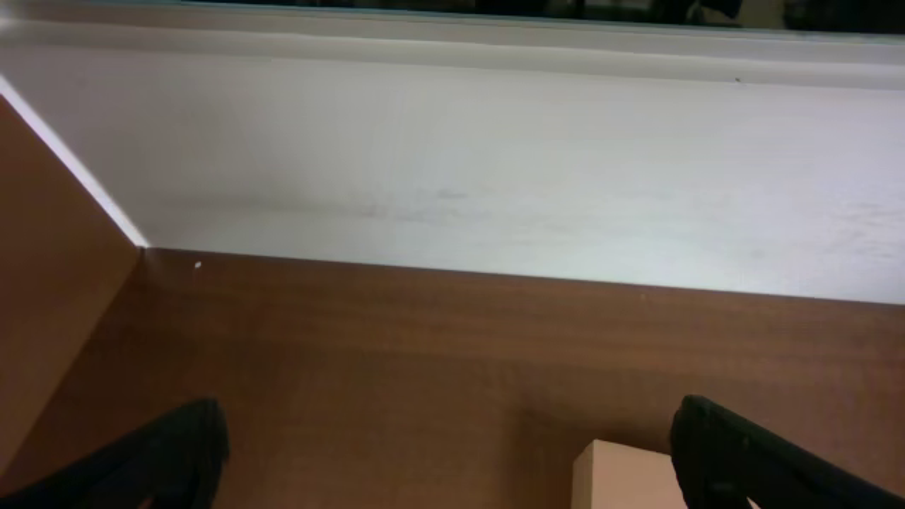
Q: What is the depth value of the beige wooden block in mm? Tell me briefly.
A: 479 mm from the camera.
